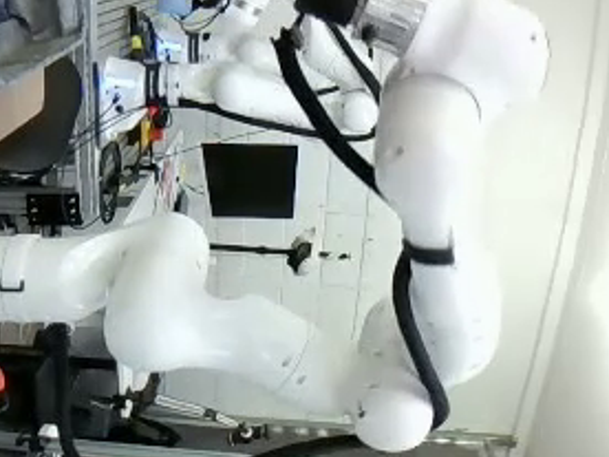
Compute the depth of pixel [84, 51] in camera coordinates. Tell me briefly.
Looks like 1.88 meters.
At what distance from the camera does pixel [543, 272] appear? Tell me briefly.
Estimated at 3.75 meters.
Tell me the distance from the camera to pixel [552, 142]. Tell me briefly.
Roughly 3.57 meters from the viewpoint.
